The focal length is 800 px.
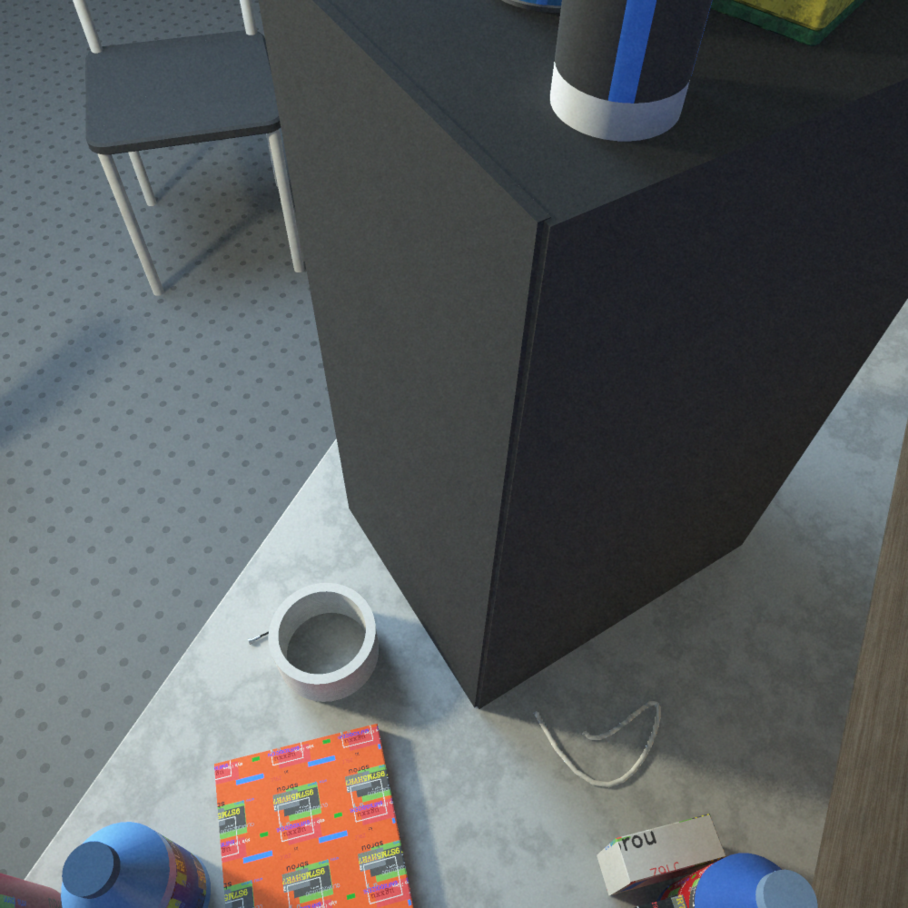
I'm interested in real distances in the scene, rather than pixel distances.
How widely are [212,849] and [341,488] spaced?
350 mm

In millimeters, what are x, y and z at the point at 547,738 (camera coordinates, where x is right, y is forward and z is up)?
(81, 692, -247)

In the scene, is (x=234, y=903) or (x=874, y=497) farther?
(x=874, y=497)

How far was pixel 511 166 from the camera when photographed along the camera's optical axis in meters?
0.283

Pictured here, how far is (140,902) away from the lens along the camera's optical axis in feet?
1.658

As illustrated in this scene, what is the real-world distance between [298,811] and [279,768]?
0.124 ft

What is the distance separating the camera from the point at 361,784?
652 mm

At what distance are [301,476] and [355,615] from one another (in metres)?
1.119

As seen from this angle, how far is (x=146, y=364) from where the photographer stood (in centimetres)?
200.2

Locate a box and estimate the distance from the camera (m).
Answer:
[660,853], 0.568 m

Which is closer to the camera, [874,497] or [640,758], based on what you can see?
[640,758]

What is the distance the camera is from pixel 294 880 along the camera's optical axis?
0.612 m

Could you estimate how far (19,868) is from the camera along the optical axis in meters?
1.363

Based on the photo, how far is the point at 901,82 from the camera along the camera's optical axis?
0.319 metres

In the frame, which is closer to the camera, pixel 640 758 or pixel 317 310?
pixel 317 310

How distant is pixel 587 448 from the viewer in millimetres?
415

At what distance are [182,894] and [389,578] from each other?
0.316m

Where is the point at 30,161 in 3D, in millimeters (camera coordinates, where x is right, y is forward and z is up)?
(-1305, 2453, 902)
